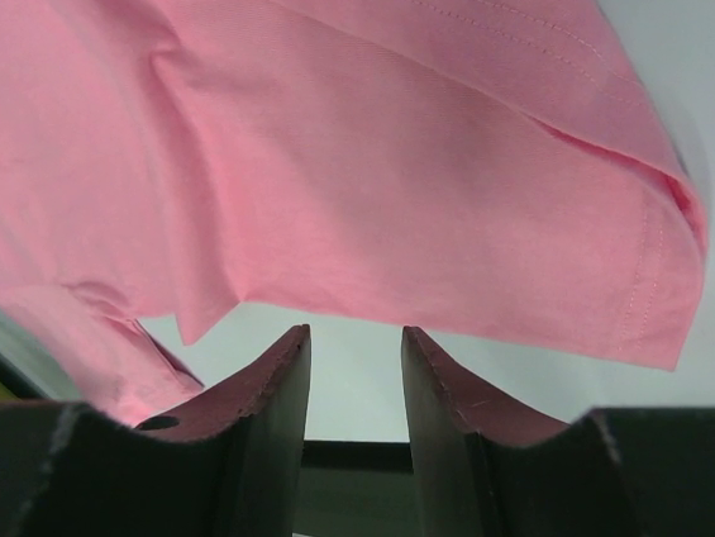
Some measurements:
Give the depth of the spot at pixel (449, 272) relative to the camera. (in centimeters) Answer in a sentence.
The spot at pixel (449, 272) sits about 23.8 cm away.
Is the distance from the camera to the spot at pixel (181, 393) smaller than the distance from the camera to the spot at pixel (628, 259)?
No
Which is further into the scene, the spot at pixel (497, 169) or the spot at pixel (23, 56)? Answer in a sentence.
The spot at pixel (23, 56) is farther.
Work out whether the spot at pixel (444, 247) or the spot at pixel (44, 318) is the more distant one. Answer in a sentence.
The spot at pixel (44, 318) is further.
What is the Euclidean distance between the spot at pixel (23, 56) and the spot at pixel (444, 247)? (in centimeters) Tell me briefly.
Straight line: 24.1 cm.
